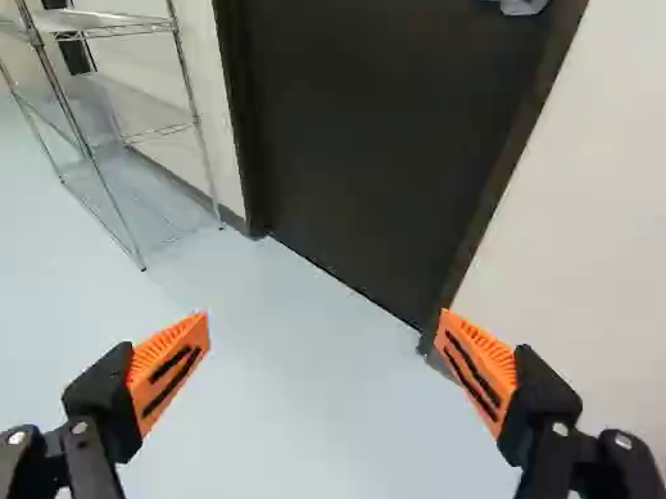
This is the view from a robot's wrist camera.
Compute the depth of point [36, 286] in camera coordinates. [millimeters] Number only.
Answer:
1201
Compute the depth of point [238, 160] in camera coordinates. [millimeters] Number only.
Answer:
1201
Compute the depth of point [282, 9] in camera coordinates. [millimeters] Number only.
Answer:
835
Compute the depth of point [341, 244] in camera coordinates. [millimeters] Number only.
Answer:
1188
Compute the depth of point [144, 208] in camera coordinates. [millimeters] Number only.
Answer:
1624
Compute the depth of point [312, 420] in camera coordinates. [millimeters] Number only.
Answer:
897
